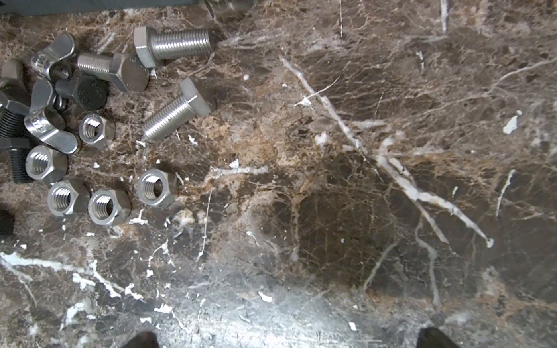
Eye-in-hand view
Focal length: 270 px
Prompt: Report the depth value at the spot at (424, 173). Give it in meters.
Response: 0.165

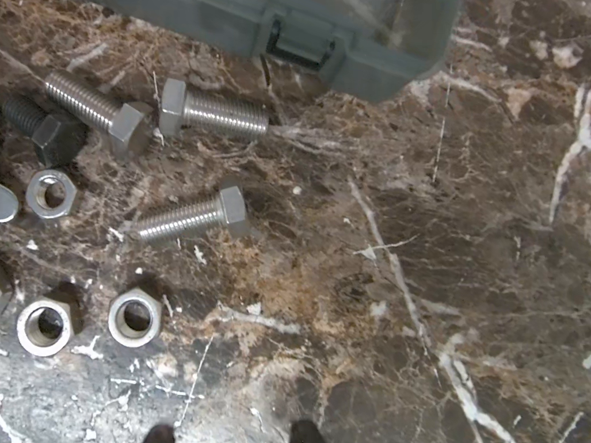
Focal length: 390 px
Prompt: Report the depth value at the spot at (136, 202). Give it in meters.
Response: 0.179

